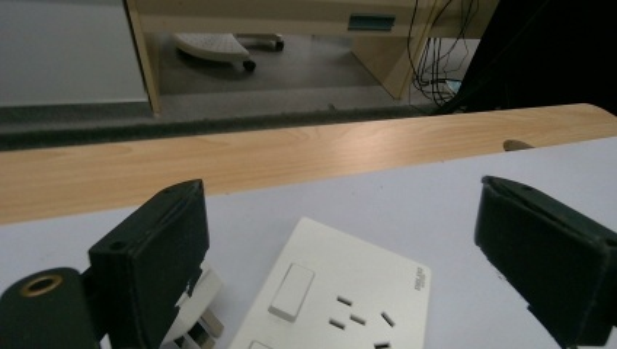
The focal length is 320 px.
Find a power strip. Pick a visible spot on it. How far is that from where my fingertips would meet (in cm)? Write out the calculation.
Where the fingertips would meet: at (337, 192), depth ≈ 11.2 cm
Power strip: at (344, 294), depth ≈ 16.5 cm
Forward = object depth - fingertip depth = 16.5 - 11.2 = 5.3 cm
Right of the fingertips ≈ 0.9 cm
Down from the fingertips ≈ 5.7 cm
Total distance = √(forward² + right² + down²) = √(5.3² + 0.9² + 5.7²) = 7.8 cm
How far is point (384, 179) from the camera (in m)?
0.271
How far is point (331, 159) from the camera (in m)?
0.313
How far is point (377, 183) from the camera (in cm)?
26.6
